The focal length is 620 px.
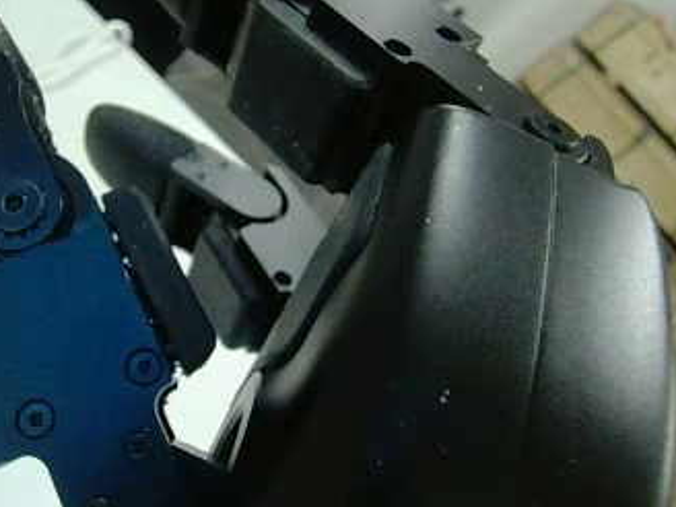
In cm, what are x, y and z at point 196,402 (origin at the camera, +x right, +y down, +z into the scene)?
(-7.8, 8.3, 33.5)

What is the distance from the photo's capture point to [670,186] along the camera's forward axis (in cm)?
269.0

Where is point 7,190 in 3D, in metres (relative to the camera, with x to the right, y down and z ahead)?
(-0.039, -0.007, 0.068)

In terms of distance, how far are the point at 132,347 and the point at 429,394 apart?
3.4cm

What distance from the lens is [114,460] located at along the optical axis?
0.218 ft

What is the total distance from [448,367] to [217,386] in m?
0.315

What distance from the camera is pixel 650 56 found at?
2573 millimetres

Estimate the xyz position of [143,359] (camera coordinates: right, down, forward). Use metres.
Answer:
(-0.022, 0.012, 0.069)

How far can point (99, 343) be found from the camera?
0.224 feet

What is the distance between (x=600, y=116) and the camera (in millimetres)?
2684

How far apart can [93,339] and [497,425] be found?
0.143 feet

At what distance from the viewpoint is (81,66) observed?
44.9 centimetres

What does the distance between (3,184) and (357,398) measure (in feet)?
0.157

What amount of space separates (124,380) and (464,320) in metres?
0.038

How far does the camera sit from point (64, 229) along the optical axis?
2.74 inches

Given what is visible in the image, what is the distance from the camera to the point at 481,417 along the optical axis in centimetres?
5.6

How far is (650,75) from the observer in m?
2.591
